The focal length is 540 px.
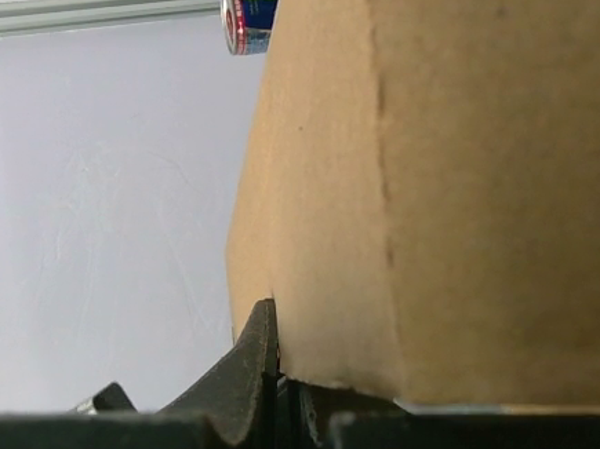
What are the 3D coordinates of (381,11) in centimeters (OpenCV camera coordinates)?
(1.0, -2.5, 6.5)

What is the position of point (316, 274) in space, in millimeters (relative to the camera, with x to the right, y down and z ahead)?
(3, 9, 98)

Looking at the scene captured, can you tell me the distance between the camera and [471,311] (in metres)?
0.059

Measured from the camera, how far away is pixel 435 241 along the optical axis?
6.0 cm

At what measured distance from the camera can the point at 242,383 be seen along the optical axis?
8.9 cm

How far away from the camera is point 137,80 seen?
2.389ft

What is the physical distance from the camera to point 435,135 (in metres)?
0.062

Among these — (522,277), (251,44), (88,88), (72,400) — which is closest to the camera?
(522,277)

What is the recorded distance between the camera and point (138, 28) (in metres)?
0.741

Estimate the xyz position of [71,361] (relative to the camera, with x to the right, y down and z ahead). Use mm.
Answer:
(-281, 169, 648)

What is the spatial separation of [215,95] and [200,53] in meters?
0.065

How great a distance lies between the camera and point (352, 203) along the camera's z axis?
0.075m

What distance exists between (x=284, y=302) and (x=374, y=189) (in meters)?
0.070

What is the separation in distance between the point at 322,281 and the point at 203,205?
0.635m

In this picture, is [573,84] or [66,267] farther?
[66,267]

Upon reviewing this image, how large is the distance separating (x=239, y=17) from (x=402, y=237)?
1.194 feet

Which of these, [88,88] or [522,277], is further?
[88,88]

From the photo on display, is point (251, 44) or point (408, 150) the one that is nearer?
point (408, 150)

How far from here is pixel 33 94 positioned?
698 mm

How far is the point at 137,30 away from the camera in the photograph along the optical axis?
0.740 metres

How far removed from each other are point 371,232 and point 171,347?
2.128 feet

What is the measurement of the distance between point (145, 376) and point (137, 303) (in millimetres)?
92

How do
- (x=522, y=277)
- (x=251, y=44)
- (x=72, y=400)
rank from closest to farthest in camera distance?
(x=522, y=277) → (x=251, y=44) → (x=72, y=400)
